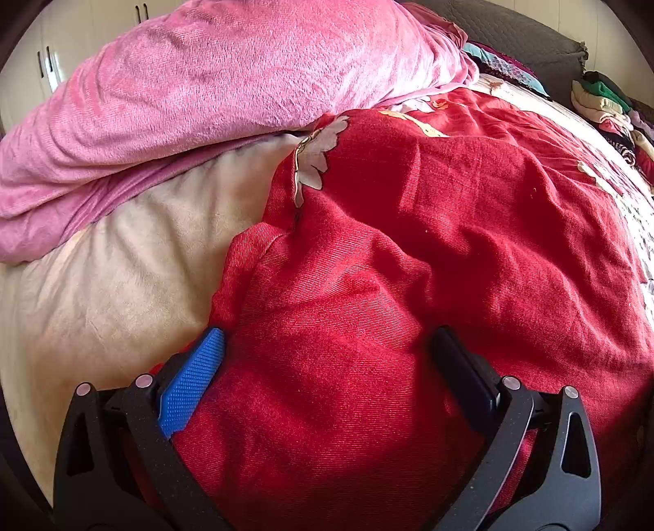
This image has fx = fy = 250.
Q: i need the depth for the pink fleece blanket @ (225, 82)
Measure in centimeters.
A: ~12.6 centimeters.
Q: i need the depth for point (457, 175)
Measure in centimeters.
A: ~11.2 centimeters.
Q: how far away is point (439, 130) from the camera in this shot
Measure in centimeters.
A: ~20.4 centimeters.
Q: Can you see whether point (245, 360) or point (216, 220) is farther from the camera?
A: Point (216, 220).
Q: How far is point (154, 363) from me, looking through this camera in centimeters?
A: ~9.4 centimeters.
Q: In this picture, how far from the camera is point (307, 219) in centimeters?
A: ~11.5 centimeters.
